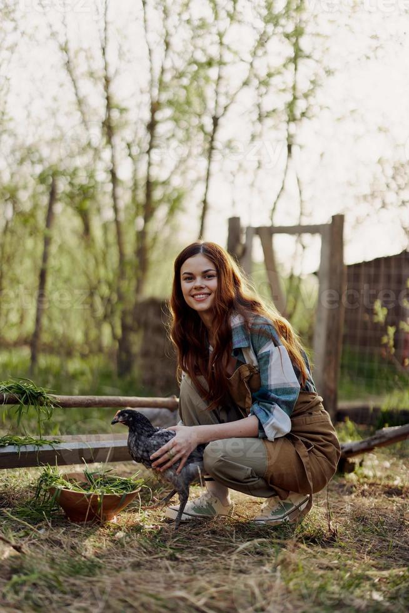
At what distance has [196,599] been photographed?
202 cm

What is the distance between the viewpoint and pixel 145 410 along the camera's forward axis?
4.76m

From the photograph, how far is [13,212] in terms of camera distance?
7543 millimetres

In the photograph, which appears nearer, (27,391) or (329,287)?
(27,391)

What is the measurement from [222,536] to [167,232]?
5.78 metres

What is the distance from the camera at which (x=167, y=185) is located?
7.46 metres

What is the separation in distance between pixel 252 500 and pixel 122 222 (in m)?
4.90

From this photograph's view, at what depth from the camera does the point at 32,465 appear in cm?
321

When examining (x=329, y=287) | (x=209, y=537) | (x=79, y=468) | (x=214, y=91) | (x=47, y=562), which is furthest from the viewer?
(x=214, y=91)

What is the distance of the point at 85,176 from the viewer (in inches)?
276

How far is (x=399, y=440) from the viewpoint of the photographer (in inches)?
149

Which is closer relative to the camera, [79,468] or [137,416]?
[137,416]

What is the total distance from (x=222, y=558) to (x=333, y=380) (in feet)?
10.6

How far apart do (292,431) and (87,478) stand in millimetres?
1055

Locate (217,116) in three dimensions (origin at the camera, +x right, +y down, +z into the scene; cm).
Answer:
(15, -218, 696)

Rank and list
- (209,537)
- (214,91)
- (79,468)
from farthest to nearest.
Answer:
(214,91) > (79,468) > (209,537)

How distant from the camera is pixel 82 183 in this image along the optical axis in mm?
7008

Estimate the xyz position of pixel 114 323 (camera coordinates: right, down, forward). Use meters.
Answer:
(-1.14, 0.21, 7.71)

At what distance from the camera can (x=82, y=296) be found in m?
7.70

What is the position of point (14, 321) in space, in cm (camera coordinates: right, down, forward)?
(-252, 20, 805)

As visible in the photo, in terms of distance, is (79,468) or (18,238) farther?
(18,238)

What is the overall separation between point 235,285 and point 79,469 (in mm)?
1549

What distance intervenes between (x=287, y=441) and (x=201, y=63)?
201 inches
